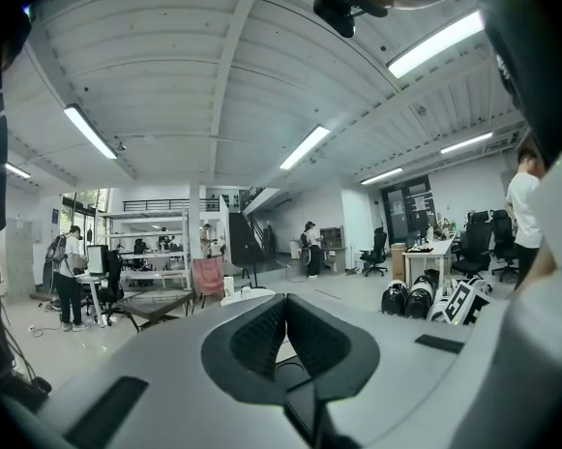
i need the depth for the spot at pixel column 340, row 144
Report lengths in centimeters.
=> 236 centimeters
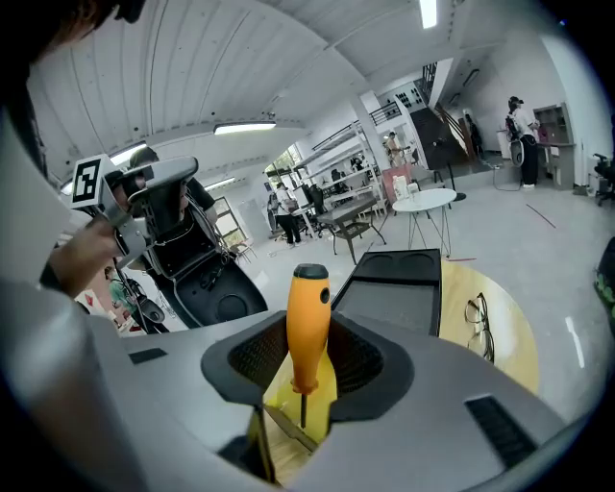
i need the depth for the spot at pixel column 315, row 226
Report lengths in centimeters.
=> 375 centimeters
